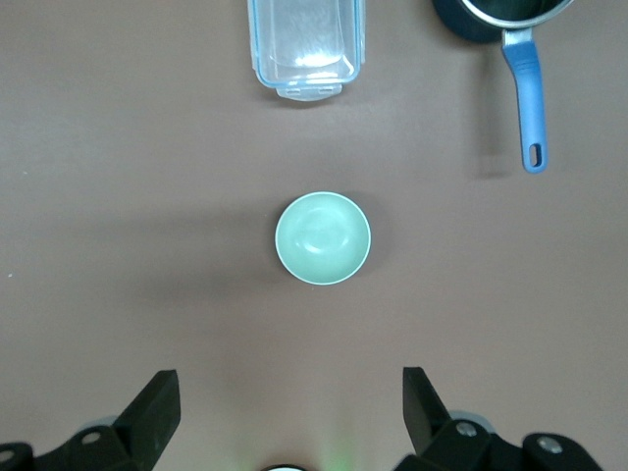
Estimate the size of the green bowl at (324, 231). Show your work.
Real span ≈ 13.8 cm
Edge pixels: (323, 191), (323, 285)
Span in pixels = 285 - 191 = 94 px
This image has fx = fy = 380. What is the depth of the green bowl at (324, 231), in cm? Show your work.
Depth = focal length × real span / span in pixels = 380 × 13.8 / 94 = 55.8 cm
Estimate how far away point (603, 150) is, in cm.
55.2
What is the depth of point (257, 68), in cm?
46.7
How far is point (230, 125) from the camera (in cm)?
54.6
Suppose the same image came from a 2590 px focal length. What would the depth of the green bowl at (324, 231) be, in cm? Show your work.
Depth = focal length × real span / span in pixels = 2590 × 13.8 / 94 = 380.2 cm
